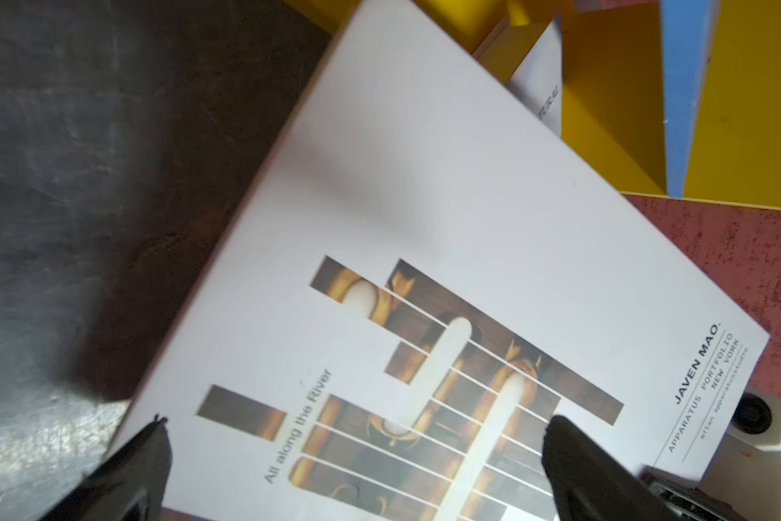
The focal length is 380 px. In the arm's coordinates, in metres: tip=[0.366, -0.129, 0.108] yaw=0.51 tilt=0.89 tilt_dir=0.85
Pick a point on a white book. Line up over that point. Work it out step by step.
White book: at (437, 293)
Going straight down, the gripper lands at: (262, 375)
Error right in the image ≈ 0.055 m
Error up in the image ≈ 0.017 m
Image right, in the arm's axes = (cos(yaw), sin(yaw)) = (cos(0.51), sin(0.51)) = (0.873, 0.488)
Image up, in the arm's axes = (-sin(yaw), cos(yaw)) = (-0.488, 0.873)
Move = error right * image right + error up * image up = 0.055 * (0.873, 0.488) + 0.017 * (-0.488, 0.873) = (0.040, 0.042) m
Target = tip + move = (0.366, -0.129) + (0.040, 0.042) = (0.406, -0.087) m
Length of the move = sqrt(0.040^2 + 0.042^2) = 0.058 m
Lined up before the move (within 0.02 m)? 0.058 >= 0.02, so no
